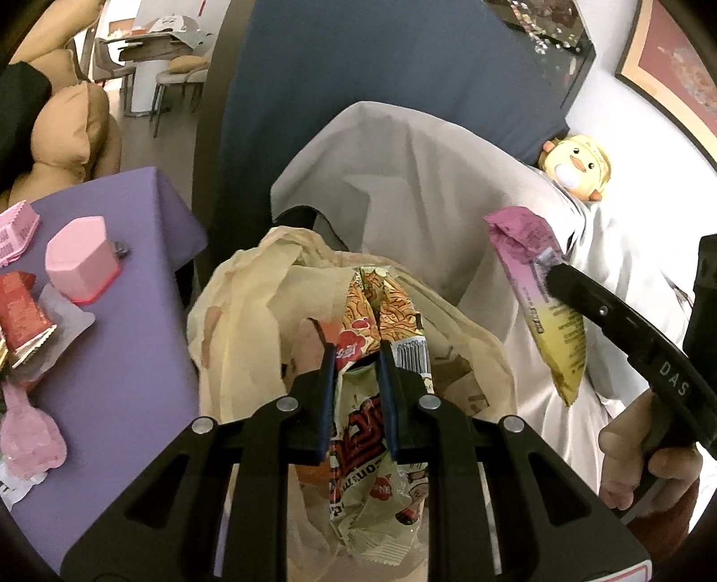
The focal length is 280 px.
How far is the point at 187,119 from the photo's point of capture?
166.6cm

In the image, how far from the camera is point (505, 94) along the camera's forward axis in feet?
1.345

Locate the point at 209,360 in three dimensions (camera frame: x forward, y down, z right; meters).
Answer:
(0.124, 0.038, -0.075)

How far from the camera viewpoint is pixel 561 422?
282mm

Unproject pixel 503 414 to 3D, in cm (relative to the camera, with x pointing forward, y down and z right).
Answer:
(18.4, 10.5, 12.0)

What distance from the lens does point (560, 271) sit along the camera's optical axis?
12.0cm

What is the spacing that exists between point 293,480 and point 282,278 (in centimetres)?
12.7

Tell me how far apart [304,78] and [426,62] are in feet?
0.626

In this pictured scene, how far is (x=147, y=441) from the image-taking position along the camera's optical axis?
9.4cm

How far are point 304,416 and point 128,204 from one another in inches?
10.63

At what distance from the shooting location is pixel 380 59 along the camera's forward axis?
27.2 centimetres

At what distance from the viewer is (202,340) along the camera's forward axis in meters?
0.128

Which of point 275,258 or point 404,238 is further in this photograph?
point 404,238

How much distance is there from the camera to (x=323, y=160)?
0.346 m

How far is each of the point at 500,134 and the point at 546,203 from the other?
38.4cm

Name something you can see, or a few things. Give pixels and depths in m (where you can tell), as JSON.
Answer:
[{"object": "pink box", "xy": [80, 259]}, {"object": "beige trash bag", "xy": [237, 313], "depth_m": 0.147}, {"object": "pink wrapper", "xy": [27, 439]}, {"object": "beige-covered seat", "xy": [403, 156], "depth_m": 0.257}, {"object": "duck plush", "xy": [575, 165], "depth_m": 0.578}, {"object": "purple table", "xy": [148, 223], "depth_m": 0.190}]

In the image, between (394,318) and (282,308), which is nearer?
(394,318)

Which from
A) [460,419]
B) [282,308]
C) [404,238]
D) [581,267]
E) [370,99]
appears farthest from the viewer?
[581,267]
